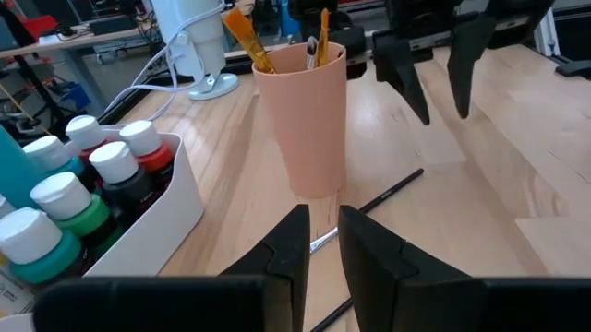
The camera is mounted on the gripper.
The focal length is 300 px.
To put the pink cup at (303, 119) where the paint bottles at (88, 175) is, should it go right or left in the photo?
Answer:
left
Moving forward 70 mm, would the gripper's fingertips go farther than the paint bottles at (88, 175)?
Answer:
no
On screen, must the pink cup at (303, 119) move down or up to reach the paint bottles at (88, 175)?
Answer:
down
